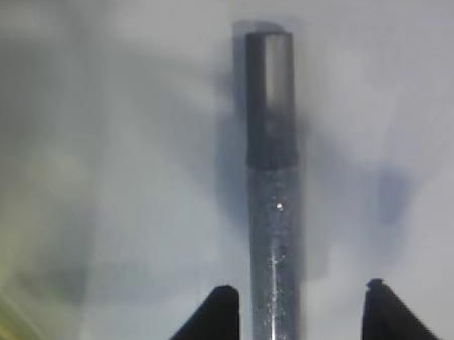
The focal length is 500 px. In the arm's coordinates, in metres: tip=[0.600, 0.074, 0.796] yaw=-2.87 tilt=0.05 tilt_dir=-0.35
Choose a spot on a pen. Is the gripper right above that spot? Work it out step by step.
Pen: at (273, 267)
Where the gripper would land: (303, 280)
Gap right in the picture: about -0.008 m
Gap up in the picture: about 0.005 m
Picture right, in the arm's axes = (cos(yaw), sin(yaw)) = (cos(-2.87), sin(-2.87)) = (-0.963, -0.268)
Picture up, in the arm's axes = (-sin(yaw), cos(yaw)) = (0.268, -0.963)
Move = gap right * picture right + gap up * picture up = -0.008 * (-0.963, -0.268) + 0.005 * (0.268, -0.963) = (0.009, -0.003) m
New position = tip + move = (0.600, 0.074) + (0.009, -0.003) = (0.609, 0.071) m
Length of the move = sqrt(0.009^2 + (-0.003)^2) = 0.009 m
Lined up (within 0.02 m)? 0.009 < 0.02, so yes
